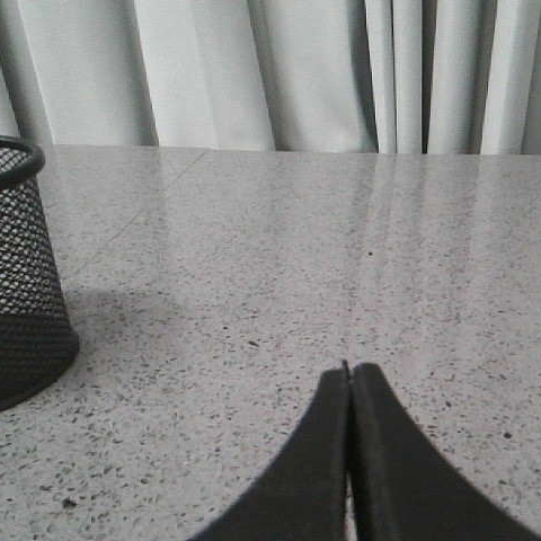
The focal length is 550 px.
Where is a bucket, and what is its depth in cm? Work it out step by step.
Location: (18, 269)
Edges: (33, 144), (33, 396)
Span in the image = 396 − 144 = 252 px
Real span ≈ 10.8 cm
Depth = focal length × real span / span in the image = 550 × 10.8 / 252 = 23.6 cm
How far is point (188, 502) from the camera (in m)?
0.192
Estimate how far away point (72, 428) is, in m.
0.223
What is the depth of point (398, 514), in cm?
6.4
